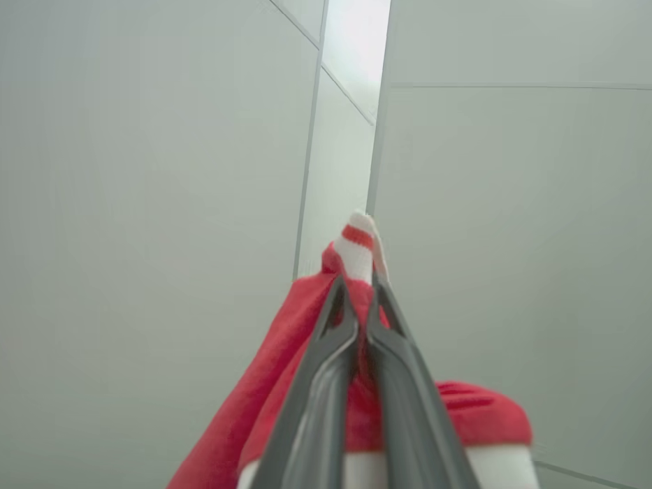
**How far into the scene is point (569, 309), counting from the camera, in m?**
0.643m

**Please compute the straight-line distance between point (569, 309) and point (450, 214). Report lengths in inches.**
12.6in

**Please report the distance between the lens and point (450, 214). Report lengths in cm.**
75.9cm

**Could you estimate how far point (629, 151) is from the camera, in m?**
0.614m

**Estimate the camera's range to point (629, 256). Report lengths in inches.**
23.8in

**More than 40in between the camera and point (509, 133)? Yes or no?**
no

